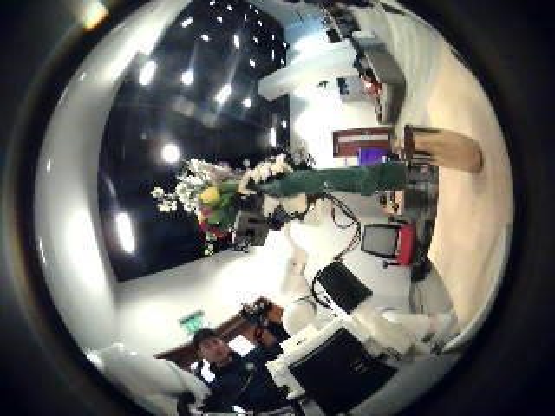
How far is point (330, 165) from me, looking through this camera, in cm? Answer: Estimated at 366.1 cm.
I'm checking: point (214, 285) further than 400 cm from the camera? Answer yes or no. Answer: No
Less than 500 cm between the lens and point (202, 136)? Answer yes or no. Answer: Yes
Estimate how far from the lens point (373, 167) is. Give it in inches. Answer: Roughly 5.4 in.
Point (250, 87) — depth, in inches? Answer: Looks like 118.6 in.
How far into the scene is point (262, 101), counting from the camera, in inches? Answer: 135.8 in or so.
